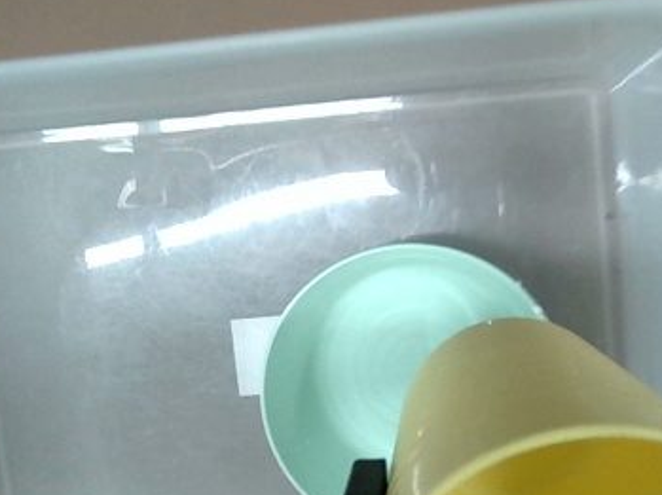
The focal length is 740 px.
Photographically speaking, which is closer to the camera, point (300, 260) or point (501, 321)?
point (501, 321)

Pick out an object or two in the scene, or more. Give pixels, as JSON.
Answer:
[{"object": "white sticker", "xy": [251, 353]}]

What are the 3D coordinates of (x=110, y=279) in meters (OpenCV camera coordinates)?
(-0.098, 0.015, 0.351)

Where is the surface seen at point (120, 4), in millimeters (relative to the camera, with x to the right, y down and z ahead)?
(-91, -107, 339)

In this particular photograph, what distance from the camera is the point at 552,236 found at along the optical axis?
0.313m

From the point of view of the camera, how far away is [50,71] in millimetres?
245

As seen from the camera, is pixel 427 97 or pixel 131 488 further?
pixel 131 488

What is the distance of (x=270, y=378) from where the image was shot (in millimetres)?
302

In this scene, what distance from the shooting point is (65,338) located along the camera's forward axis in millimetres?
357

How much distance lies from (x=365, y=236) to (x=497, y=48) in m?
0.110

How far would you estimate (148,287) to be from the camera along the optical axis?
0.348m

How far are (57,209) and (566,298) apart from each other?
0.232 meters

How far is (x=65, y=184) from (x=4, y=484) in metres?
0.146

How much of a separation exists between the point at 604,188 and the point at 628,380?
0.588 feet

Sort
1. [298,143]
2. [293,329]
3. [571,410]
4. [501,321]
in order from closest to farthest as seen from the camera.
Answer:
[571,410] → [501,321] → [293,329] → [298,143]

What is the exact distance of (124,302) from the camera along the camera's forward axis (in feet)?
1.150

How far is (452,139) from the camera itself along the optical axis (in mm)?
317

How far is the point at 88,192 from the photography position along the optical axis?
34.8 cm
